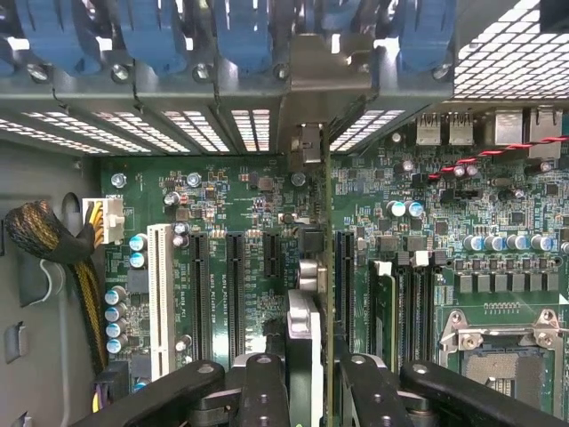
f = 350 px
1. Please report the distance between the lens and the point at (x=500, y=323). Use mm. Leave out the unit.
206
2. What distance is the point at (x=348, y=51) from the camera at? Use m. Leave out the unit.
0.087
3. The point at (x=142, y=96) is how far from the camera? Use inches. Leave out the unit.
3.5
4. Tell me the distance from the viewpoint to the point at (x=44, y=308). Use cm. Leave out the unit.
15.8
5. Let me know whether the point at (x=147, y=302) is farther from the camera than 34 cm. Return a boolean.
False
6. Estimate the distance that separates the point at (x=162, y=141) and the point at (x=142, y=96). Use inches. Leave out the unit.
2.7
